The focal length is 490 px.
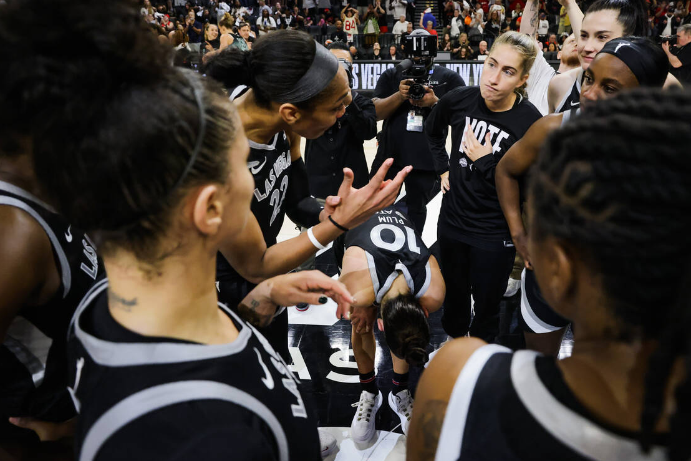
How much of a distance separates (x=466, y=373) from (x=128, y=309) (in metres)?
0.60

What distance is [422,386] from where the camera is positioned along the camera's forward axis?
2.96 feet

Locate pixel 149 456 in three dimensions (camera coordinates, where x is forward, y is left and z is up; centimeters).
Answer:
(74, 29, -34)

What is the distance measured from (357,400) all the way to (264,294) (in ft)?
4.66

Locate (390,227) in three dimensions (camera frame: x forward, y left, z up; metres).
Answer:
(2.48, -0.23, 0.02)

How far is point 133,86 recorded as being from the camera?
30.3 inches

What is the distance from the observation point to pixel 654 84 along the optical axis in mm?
1966

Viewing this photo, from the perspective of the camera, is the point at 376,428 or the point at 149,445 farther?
the point at 376,428

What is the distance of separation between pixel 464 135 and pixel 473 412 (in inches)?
86.9

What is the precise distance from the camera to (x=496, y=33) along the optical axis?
12733 mm

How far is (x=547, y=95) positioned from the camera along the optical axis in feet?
11.9

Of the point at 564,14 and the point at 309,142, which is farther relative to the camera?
the point at 564,14

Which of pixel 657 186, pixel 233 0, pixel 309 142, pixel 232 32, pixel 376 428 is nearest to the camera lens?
pixel 657 186

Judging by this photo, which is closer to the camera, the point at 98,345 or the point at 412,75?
the point at 98,345

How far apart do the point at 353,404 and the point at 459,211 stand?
48.3 inches

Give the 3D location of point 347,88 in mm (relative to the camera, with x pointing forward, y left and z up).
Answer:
(2021, -9, 586)

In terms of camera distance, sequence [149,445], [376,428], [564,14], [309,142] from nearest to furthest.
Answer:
1. [149,445]
2. [376,428]
3. [309,142]
4. [564,14]

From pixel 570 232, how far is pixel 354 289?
1.61 meters

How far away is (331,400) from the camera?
9.09 ft

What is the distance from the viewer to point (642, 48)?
6.29ft

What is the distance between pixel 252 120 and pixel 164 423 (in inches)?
55.1

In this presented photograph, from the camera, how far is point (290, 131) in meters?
2.24

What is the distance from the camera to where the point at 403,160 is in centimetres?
388
